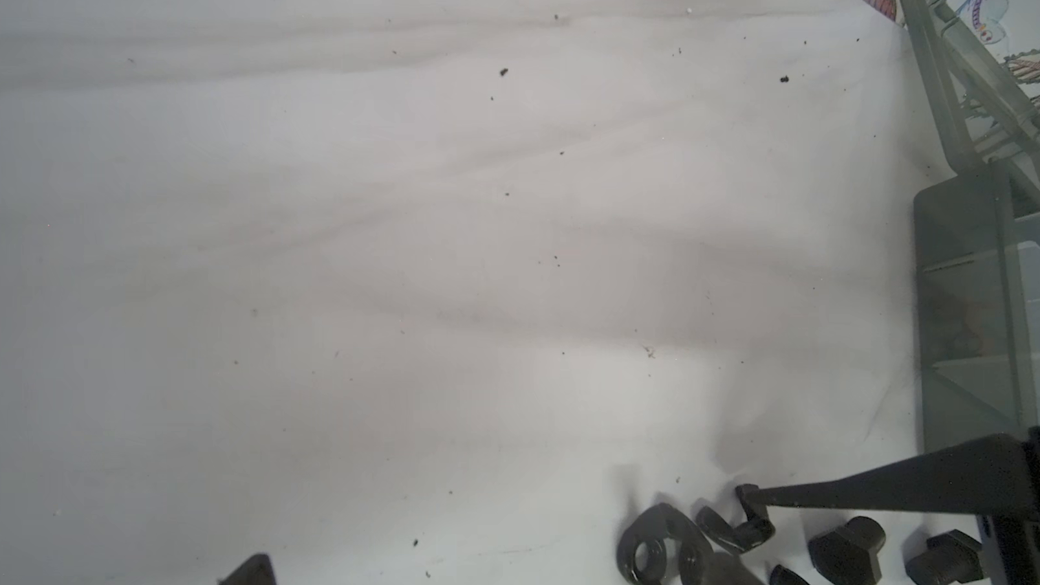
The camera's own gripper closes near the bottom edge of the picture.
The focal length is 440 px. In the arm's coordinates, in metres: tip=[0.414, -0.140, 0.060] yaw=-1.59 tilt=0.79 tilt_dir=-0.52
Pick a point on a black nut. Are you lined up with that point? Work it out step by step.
Black nut: at (845, 549)
Where the gripper would land if lowered straight down: (427, 533)
Error right in the image ≈ 0.199 m
Error up in the image ≈ -0.023 m
Image right, in the arm's axes = (cos(yaw), sin(yaw)) = (cos(-1.59), sin(-1.59)) = (-0.019, -1.000)
Image up, in the arm's axes = (-sin(yaw), cos(yaw)) = (1.000, -0.019)
Move = error right × image right + error up × image up = 0.199 × (-0.019, -1.000) + (-0.023) × (1.000, -0.019) = (-0.027, -0.199) m
New position = tip + move = (0.414, -0.140) + (-0.027, -0.199) = (0.387, -0.339) m
Length of the move = √((-0.027)² + (-0.199)²) = 0.201 m
Lined up (within 0.02 m)? 0.201 ≥ 0.02, so no
